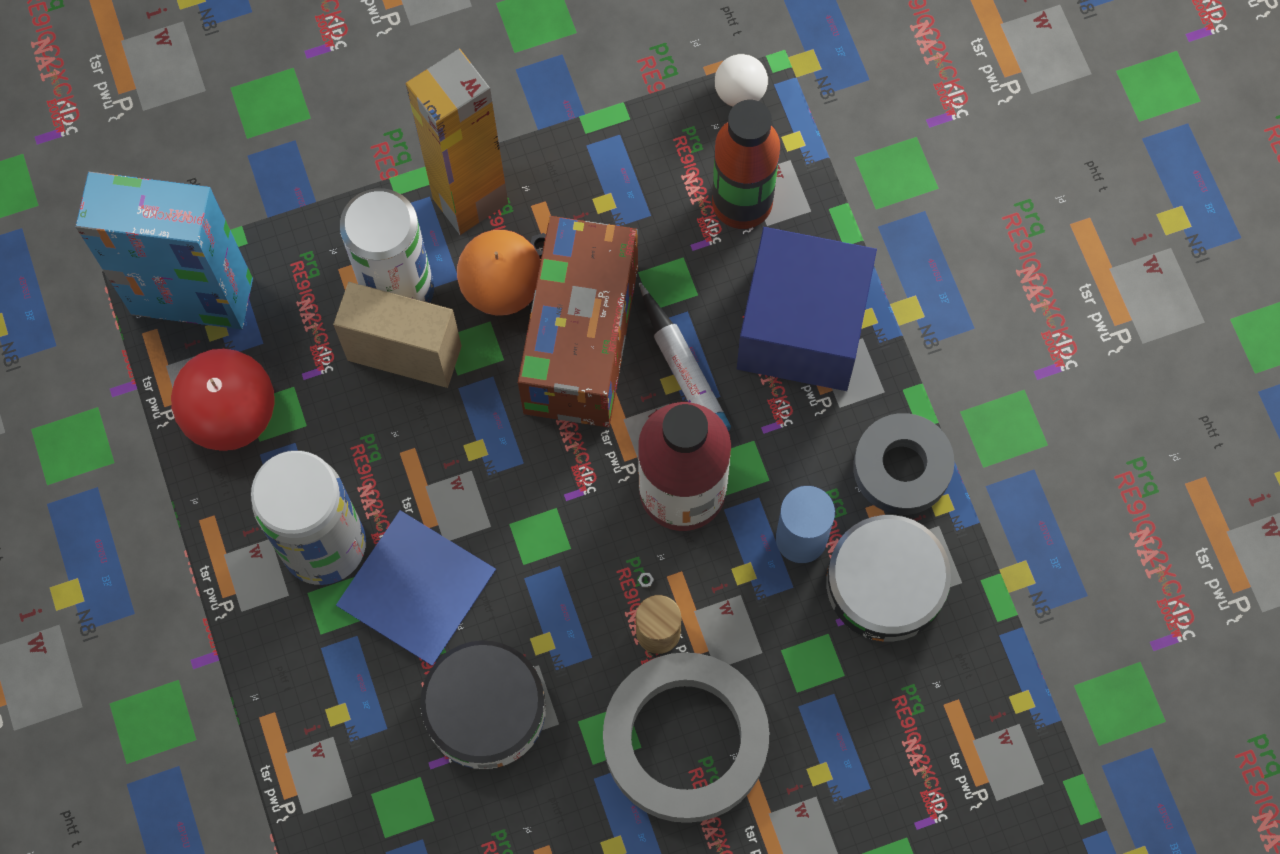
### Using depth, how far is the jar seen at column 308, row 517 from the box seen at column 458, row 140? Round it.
around 0.3 m

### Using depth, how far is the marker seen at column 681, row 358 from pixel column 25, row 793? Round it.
around 1.1 m

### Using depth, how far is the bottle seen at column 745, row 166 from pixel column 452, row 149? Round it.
around 0.2 m

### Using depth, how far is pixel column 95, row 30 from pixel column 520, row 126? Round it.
around 0.5 m

